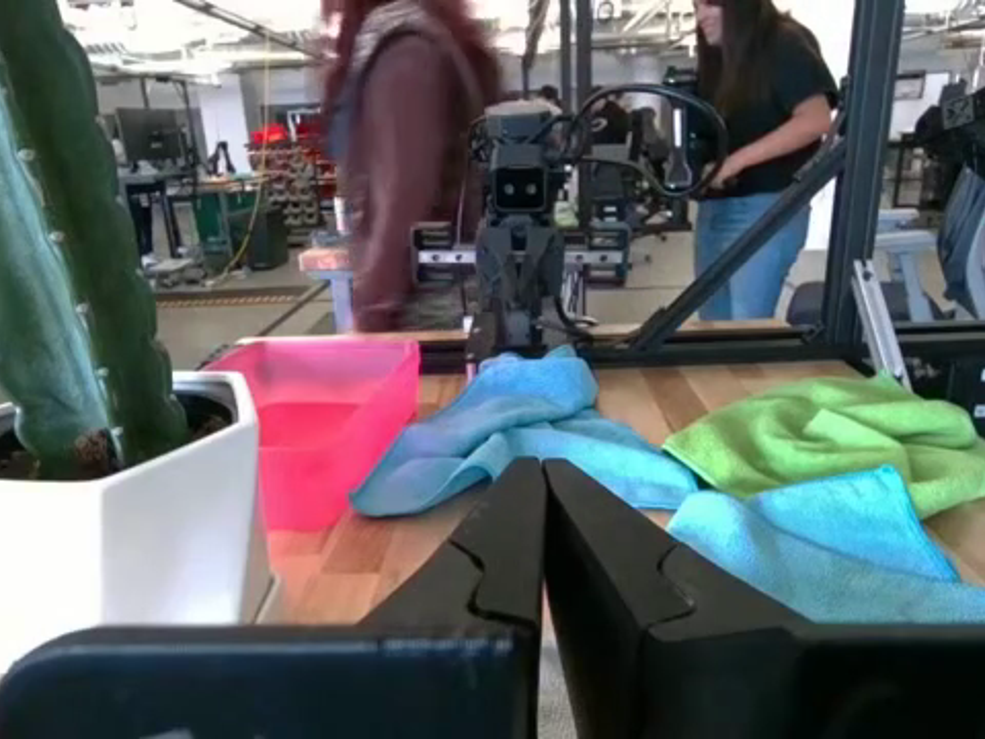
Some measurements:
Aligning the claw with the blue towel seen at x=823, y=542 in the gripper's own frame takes 0.19 meters to the right and 0.17 meters down.
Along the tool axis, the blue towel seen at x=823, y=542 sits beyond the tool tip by 0.24 meters.
